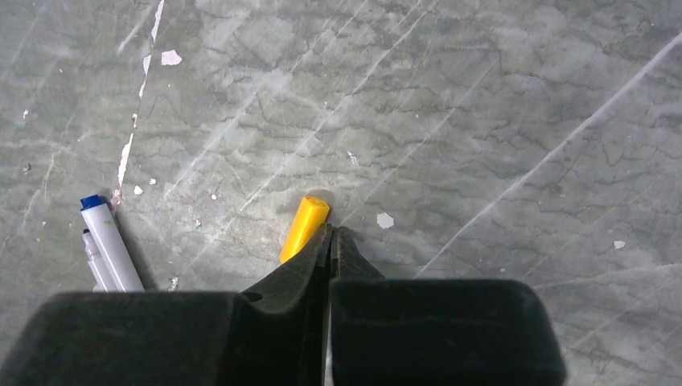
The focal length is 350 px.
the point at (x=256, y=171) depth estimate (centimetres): 15.1
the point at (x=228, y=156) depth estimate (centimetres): 15.0
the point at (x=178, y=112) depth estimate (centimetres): 14.8
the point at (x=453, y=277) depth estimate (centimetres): 15.8
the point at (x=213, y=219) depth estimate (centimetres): 15.7
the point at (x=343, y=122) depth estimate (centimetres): 14.3
